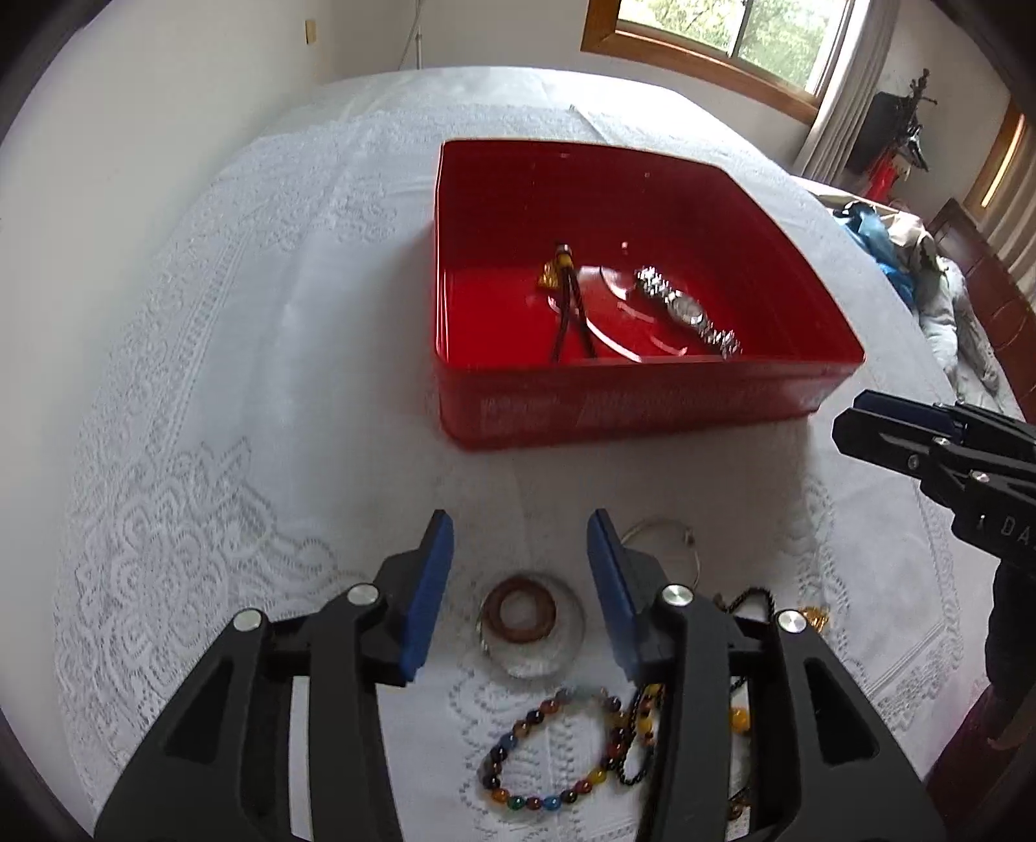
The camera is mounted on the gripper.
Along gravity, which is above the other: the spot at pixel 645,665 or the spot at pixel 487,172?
The spot at pixel 645,665
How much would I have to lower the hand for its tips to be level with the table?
About 5.0 centimeters
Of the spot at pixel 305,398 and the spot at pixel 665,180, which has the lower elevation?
The spot at pixel 305,398
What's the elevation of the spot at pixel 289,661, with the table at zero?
About 10.2 centimeters
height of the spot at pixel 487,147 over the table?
About 6.2 centimeters
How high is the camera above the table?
About 18.1 centimeters
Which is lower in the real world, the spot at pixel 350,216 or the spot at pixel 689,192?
The spot at pixel 350,216
